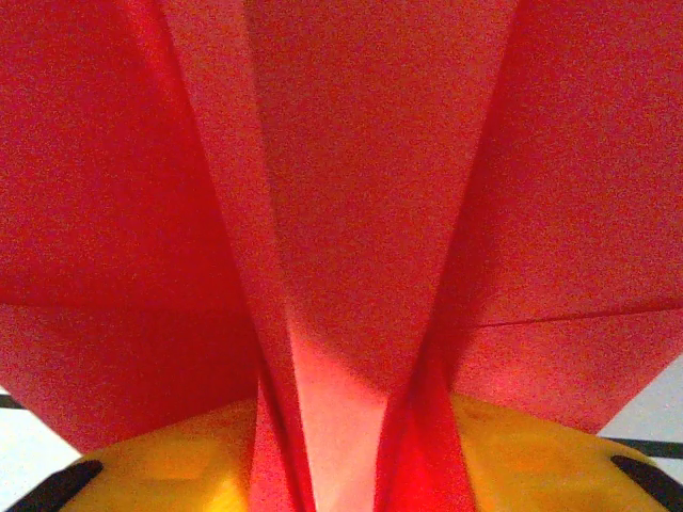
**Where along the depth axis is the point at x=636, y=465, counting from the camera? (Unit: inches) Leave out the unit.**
2.4

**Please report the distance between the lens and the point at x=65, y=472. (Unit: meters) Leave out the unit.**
0.062

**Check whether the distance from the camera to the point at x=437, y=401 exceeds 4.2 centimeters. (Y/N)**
Y

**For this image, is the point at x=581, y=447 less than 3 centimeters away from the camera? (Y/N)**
N

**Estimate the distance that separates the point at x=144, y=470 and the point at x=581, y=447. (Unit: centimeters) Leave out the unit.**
6.7

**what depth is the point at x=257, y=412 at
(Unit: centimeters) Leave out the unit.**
7.9

